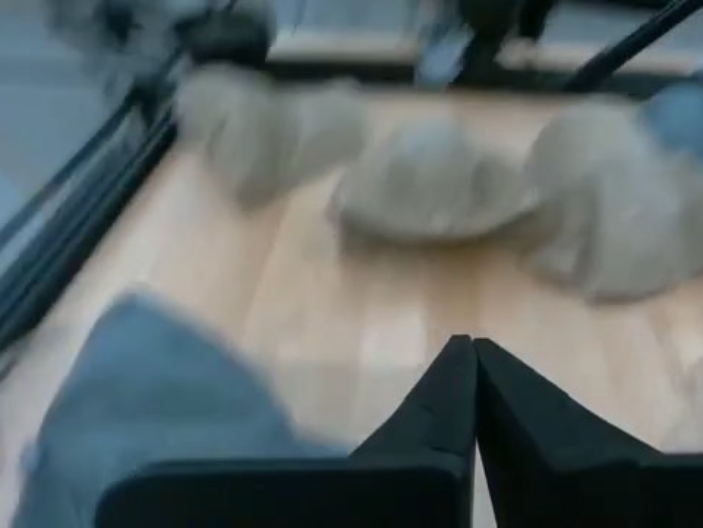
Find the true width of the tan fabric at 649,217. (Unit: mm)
192mm

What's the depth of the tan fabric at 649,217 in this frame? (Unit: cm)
38.9cm

